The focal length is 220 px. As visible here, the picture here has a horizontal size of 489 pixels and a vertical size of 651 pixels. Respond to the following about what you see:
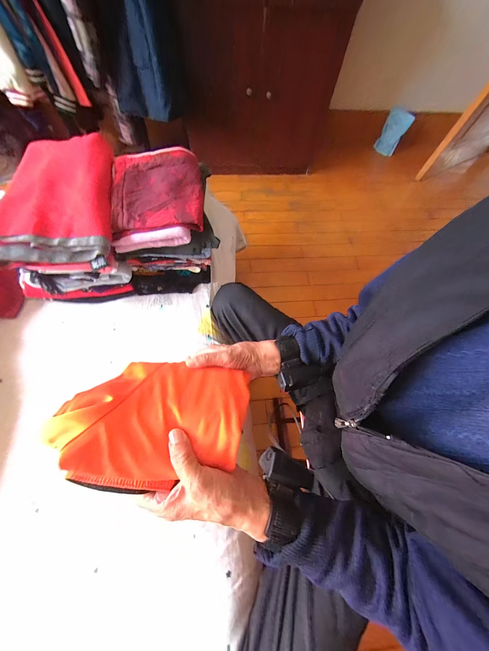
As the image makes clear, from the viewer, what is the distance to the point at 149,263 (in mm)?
542

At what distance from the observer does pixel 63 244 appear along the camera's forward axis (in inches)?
16.23

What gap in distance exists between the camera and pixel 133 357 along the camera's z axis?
540 millimetres

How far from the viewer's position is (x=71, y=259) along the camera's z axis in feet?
1.399

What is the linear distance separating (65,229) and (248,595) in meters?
0.778

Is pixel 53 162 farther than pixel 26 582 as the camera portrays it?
Yes

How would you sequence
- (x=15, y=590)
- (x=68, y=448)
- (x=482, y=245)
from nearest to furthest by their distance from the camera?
(x=482, y=245)
(x=68, y=448)
(x=15, y=590)

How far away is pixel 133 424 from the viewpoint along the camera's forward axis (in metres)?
0.240

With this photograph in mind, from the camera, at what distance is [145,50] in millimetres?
882

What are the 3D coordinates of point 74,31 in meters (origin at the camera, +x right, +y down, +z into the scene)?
(-0.665, -1.151, 0.846)

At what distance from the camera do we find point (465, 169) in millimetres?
1573

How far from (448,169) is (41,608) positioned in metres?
2.579

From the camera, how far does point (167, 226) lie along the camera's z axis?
0.452 metres

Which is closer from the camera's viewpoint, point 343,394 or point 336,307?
point 343,394

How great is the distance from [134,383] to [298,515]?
0.260 meters

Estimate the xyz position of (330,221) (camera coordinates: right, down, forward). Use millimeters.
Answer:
(518, -628, 1302)

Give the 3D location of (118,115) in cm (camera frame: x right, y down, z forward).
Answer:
(-65.1, -108.7, 111.9)

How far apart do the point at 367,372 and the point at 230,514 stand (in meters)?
0.206

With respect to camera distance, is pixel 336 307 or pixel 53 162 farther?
pixel 336 307

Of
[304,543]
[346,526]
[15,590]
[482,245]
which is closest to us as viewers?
[482,245]

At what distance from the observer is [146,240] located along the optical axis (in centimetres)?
46.2

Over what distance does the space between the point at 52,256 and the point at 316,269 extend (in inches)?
42.84

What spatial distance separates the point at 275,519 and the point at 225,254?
2.281ft
